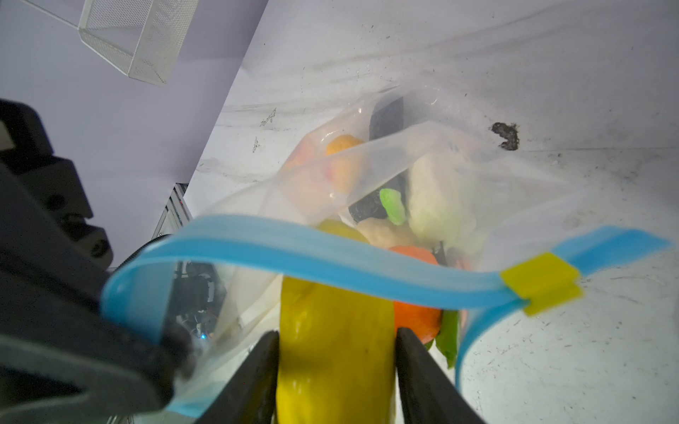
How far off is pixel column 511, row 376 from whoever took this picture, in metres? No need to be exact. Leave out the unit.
0.21

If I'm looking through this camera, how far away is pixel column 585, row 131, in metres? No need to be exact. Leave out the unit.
0.20

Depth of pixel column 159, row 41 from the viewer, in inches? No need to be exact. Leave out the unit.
14

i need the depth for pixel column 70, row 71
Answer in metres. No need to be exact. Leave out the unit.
0.42

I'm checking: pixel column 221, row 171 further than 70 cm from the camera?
no

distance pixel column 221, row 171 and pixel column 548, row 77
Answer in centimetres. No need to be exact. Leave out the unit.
54

